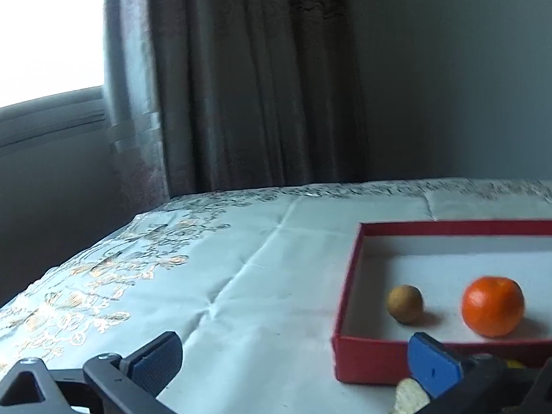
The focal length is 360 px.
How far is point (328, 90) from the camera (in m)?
1.150
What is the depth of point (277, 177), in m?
0.976
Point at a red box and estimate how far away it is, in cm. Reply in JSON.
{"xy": [436, 256], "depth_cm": 33.2}
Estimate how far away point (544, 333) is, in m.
0.203
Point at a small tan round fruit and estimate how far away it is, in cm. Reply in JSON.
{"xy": [403, 302], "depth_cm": 23.6}
